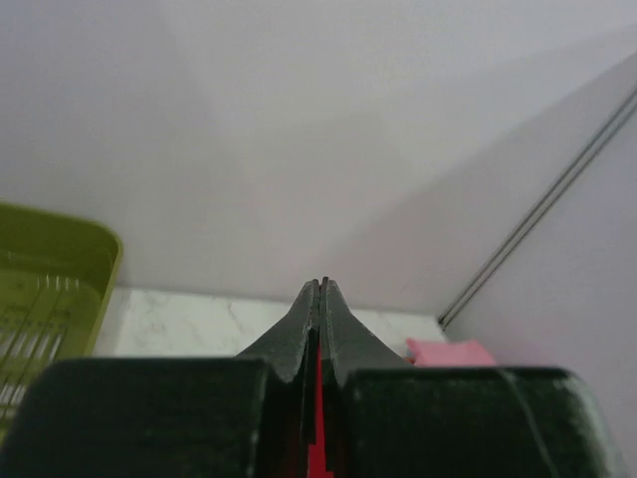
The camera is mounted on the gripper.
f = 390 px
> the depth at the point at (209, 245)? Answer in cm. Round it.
About 80 centimeters.
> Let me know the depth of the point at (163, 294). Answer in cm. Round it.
It's about 83 centimeters away.
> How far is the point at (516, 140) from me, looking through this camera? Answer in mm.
Close to 816 millimeters.
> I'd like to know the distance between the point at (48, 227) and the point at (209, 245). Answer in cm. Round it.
It comes to 28 centimeters.
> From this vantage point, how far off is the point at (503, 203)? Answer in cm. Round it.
It's 93 centimeters away.
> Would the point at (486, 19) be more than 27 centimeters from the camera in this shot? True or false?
True
